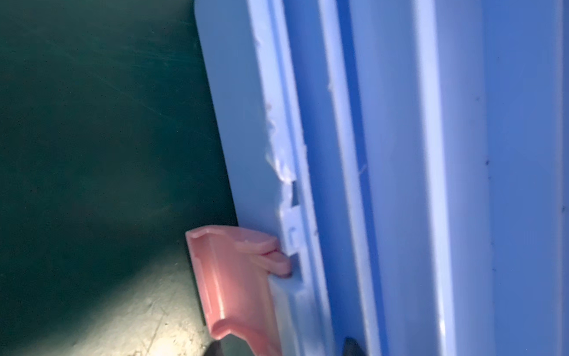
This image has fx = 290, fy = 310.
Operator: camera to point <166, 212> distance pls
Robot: 12.3 centimetres.
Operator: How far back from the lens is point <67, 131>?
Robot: 10.3 centimetres.
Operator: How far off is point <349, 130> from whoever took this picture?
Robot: 8.1 centimetres.
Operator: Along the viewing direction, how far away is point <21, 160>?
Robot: 9.6 centimetres.
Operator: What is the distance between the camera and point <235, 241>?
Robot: 9.8 centimetres.
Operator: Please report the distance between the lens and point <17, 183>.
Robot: 9.6 centimetres.
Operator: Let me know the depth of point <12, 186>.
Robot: 9.5 centimetres.
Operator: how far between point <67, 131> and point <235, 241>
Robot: 7.1 centimetres.
